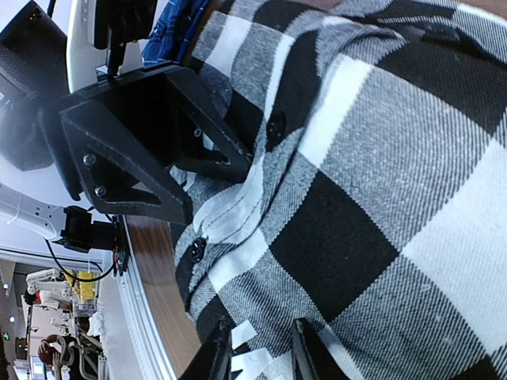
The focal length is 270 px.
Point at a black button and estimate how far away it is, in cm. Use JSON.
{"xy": [198, 247], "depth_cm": 14.2}
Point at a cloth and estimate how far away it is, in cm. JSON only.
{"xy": [361, 227], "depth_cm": 7.6}
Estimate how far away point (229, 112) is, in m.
0.148
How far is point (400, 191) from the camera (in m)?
0.066
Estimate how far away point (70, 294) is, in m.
1.127
